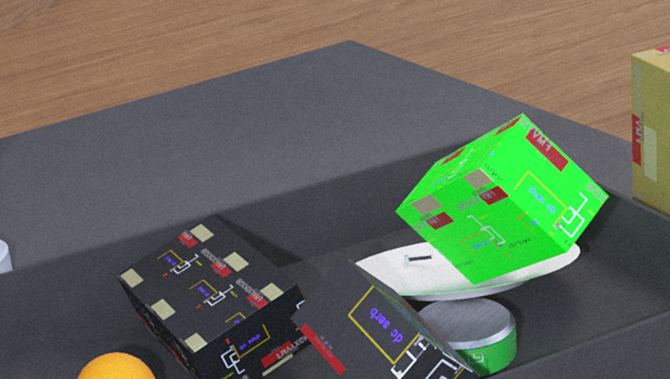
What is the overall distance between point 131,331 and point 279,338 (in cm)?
18.5

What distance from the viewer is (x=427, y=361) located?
1.041m

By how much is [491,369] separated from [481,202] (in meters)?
0.140

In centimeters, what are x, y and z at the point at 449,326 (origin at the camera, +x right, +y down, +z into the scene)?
(9.2, 11.0, 117.3)

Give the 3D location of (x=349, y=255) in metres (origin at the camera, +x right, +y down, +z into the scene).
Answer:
(0.014, 0.063, 1.392)

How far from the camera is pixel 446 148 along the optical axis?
1.430 m

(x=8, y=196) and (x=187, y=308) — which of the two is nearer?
(x=187, y=308)

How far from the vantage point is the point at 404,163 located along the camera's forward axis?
1.412 meters

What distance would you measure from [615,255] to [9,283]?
0.537m

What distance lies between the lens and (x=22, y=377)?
1.232 m

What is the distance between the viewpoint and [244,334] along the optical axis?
1148mm

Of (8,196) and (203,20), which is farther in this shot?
(203,20)

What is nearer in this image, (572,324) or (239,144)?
(572,324)

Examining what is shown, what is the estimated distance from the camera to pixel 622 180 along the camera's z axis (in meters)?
1.505

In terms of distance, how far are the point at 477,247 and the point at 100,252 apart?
341 millimetres

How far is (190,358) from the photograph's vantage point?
1152 mm

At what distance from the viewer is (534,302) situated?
1.271 meters
